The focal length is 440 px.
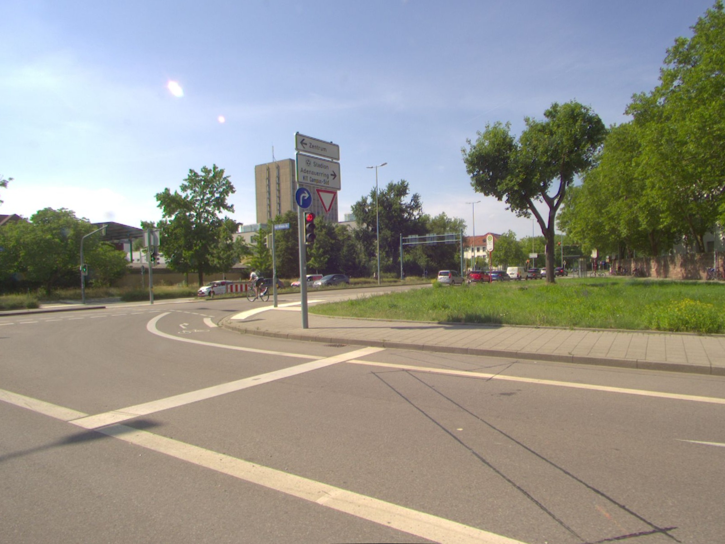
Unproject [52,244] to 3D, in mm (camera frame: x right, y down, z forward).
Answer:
(-26459, -2267, 39495)

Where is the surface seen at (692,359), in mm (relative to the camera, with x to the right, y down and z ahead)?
(5499, 1407, 7126)

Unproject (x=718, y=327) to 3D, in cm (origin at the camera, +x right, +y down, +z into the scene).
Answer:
(743, 112, 891)

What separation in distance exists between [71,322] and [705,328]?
18.7 m

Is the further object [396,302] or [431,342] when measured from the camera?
[396,302]

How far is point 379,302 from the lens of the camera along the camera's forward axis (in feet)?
57.1

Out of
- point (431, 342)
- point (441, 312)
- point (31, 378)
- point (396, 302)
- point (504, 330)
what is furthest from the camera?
point (396, 302)

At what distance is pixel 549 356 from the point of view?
26.2 feet

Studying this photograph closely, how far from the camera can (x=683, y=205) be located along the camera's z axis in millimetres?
35865

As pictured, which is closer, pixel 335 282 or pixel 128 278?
pixel 335 282

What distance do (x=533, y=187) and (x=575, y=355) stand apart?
1826 centimetres

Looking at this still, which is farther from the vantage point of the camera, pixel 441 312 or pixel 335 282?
pixel 335 282

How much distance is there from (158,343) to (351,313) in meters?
5.94

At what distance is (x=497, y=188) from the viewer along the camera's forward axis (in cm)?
2611

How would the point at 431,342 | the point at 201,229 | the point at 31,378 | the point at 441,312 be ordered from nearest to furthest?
the point at 31,378
the point at 431,342
the point at 441,312
the point at 201,229

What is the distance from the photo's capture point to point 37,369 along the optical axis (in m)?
8.10

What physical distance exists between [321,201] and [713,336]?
9874mm

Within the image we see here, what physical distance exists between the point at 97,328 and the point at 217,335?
15.2 ft

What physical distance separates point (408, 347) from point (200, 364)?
13.8 feet

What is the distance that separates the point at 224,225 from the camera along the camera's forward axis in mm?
54610

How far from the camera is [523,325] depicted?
11.1 meters

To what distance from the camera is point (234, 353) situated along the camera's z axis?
9.52m

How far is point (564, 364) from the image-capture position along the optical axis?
7.62 meters
